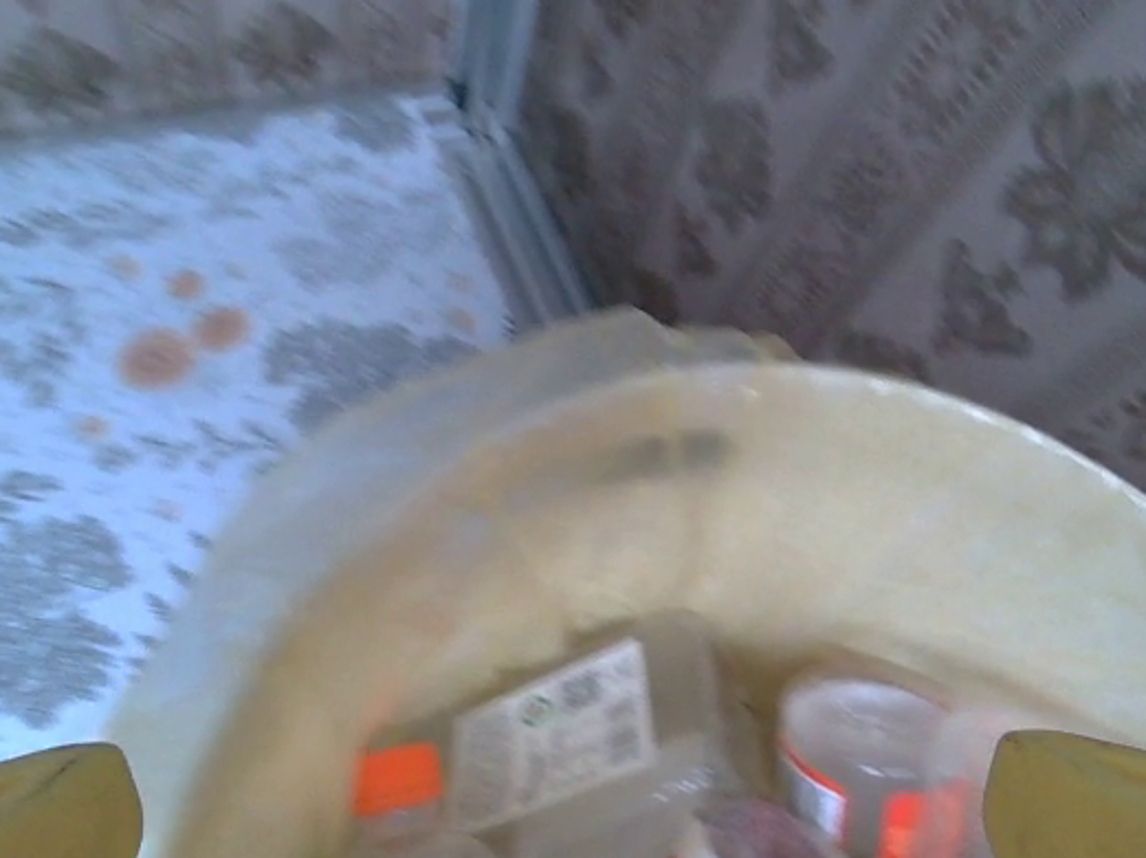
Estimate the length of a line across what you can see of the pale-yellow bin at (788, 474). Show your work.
Actual size ≈ 22.4 cm
Opposite edges: (115, 718), (1143, 495)
Apparent size = √((1143 − 115)² + (718 − 495)²) = 1052 px
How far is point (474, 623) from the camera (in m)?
0.266
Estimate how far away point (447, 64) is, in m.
0.651
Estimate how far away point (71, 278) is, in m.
0.505
